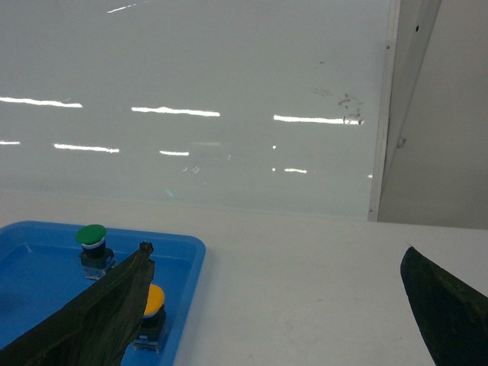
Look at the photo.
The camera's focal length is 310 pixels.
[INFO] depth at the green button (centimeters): 40.3
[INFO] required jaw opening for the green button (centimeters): 3.6
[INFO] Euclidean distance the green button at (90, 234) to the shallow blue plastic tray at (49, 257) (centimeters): 12.6
